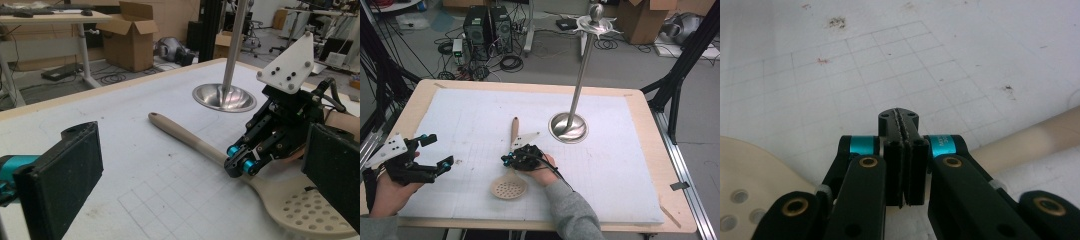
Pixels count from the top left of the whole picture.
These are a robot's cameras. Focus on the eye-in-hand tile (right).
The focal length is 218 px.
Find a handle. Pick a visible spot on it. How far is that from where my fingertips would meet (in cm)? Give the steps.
Where the fingertips would meet: pixel (891, 136), depth ≈ 11.2 cm
Handle: pixel (1041, 135), depth ≈ 11.3 cm
Forward = object depth − fingertip depth = 11.3 − 11.2 = 0.1 cm
Right of the fingertips ≈ 7.9 cm
Down from the fingertips ≈ 0.0 cm
Total distance = √(forward² + right² + down²) = √(0.1² + 7.9² + 0.0²) = 7.9 cm
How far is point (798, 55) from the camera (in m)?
0.18
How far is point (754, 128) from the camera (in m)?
0.14
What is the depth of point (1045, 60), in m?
0.16
